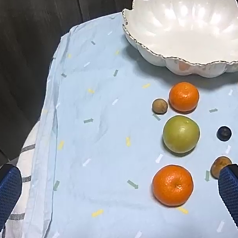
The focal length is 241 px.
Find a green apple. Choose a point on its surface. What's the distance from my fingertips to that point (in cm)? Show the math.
Where the fingertips would meet: pixel (119, 160), depth ≈ 13.1 cm
Green apple: pixel (180, 134), depth ≈ 28.0 cm
Ahead = object depth - fingertip depth = 28.0 - 13.1 = 14.9 cm
Right of the fingertips ≈ 7.3 cm
Down from the fingertips ≈ 0.9 cm
Distance = sqrt(ahead^2 + right^2 + down^2) = sqrt(14.9^2 + 7.3^2 + 0.9^2) = 16.6 cm
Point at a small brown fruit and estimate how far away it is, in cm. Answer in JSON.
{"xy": [160, 105], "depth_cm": 34.5}
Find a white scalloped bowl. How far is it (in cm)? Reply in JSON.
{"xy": [195, 33], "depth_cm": 48.2}
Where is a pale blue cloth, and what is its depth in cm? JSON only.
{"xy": [91, 223], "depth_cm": 24.9}
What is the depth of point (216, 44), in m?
0.451
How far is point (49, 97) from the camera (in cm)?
39.7
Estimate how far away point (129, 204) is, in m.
0.262
